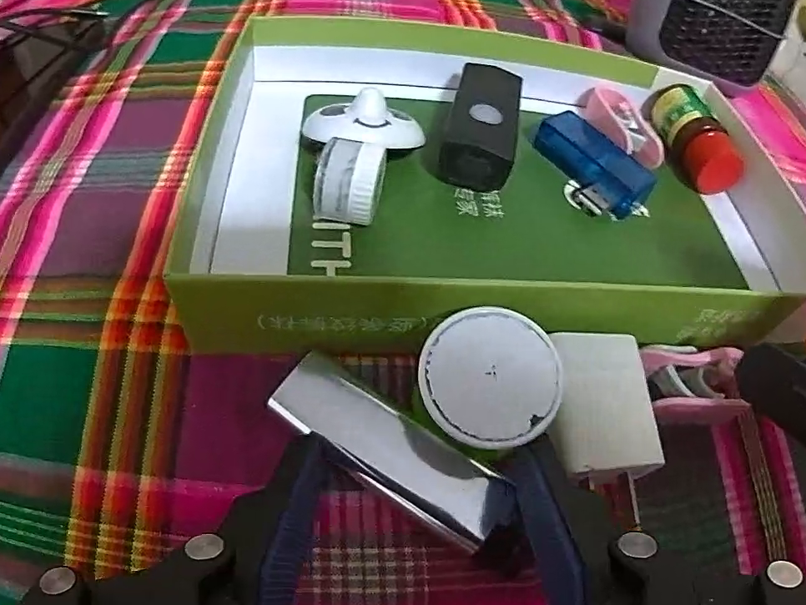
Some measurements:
Operator: From this photo, how wide is the white lid at pixel column 348, row 182?
Robot: approx. 2.1 centimeters
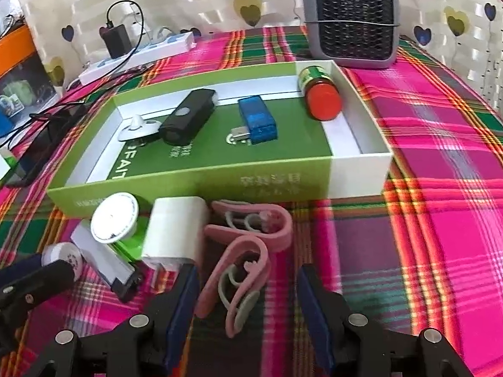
Operator: From this photo, how wide is the blue USB stick?
Robot: approx. 2.3 centimeters
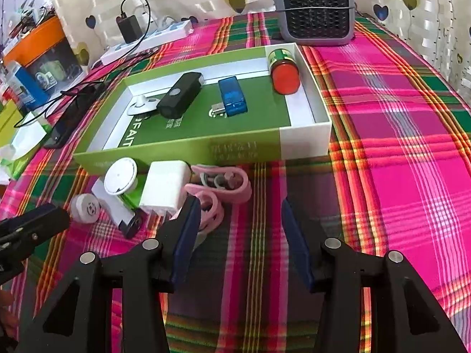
Operator: From this photo, how wide is the red cap?
Robot: approx. 2.7 centimeters
